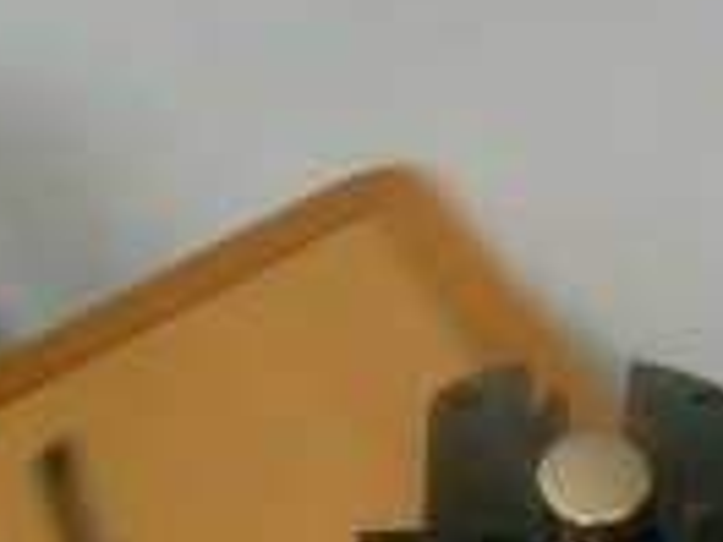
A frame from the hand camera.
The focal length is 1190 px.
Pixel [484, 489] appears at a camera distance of 85 millimeters.
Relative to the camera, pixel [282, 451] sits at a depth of 136 millimeters.
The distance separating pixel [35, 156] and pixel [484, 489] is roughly 208 millimeters.
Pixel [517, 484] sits 86 millimeters from the camera.
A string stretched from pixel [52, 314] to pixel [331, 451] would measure 109 millimeters.
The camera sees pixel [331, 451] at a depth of 134 millimeters.
